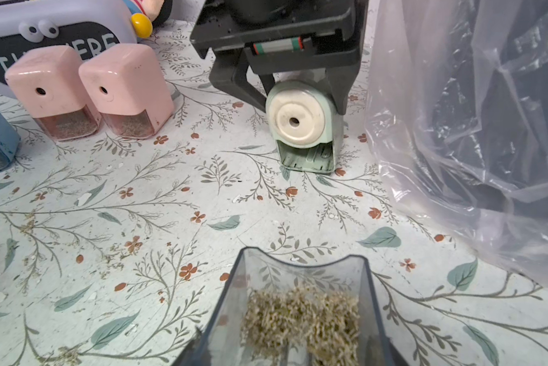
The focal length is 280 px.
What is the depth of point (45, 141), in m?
0.34
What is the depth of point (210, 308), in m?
0.20
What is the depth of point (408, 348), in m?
0.17
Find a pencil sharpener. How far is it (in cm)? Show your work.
Position in the image: (123, 81)
Edge pixels: (98, 109), (163, 74)
Size in the image = sqrt((163 - 98)^2 + (109 - 74)^2) = 74 px
True size ≈ 7.8 cm
Distance from the camera = focal length * true size / size in the image = 280 * 7.8 / 74 = 29.5 cm
